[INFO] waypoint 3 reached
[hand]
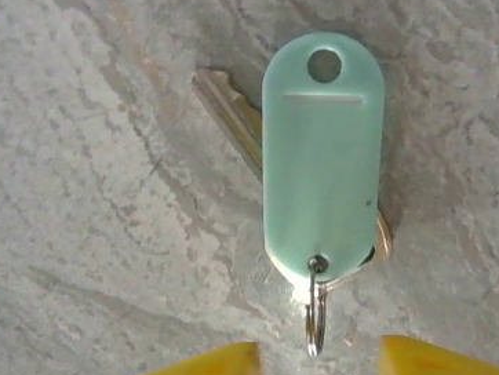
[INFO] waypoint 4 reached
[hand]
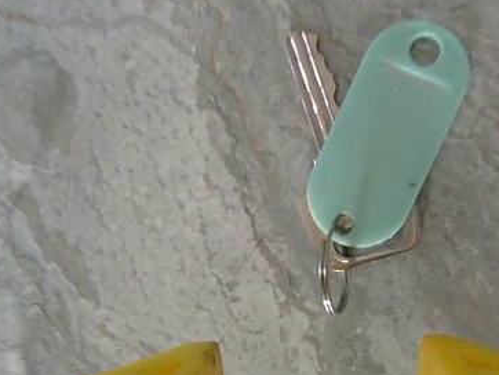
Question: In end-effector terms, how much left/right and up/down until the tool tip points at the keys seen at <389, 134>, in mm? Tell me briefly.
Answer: It needs 15 mm right and 29 mm up.

